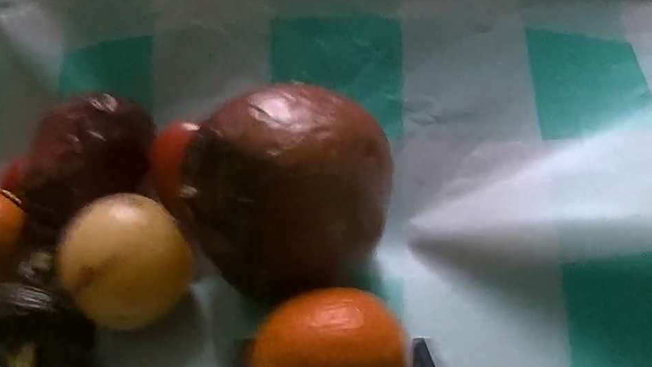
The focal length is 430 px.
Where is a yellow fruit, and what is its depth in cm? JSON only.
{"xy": [124, 257], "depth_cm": 11.4}
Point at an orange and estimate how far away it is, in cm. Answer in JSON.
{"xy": [328, 357], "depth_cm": 9.4}
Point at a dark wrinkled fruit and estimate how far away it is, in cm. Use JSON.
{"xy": [36, 336], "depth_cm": 10.3}
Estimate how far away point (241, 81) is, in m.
0.17
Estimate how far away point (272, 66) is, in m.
0.17
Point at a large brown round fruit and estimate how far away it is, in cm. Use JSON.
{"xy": [286, 191], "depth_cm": 10.4}
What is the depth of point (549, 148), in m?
0.15
